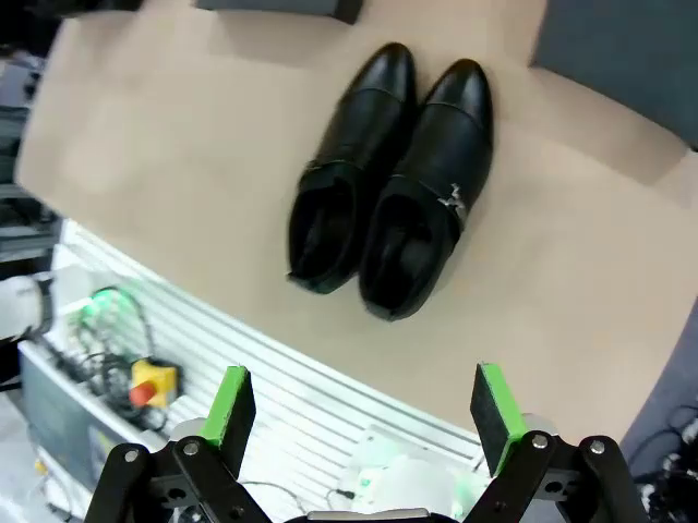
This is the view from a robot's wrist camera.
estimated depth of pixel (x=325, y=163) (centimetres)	34.6
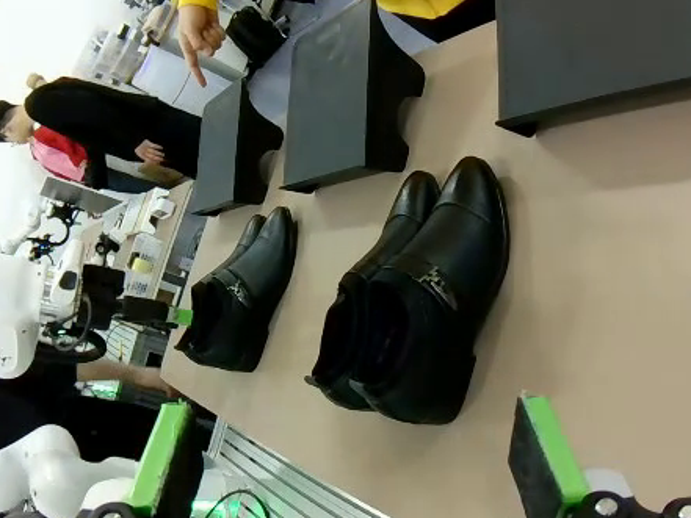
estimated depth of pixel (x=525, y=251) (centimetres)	51.2
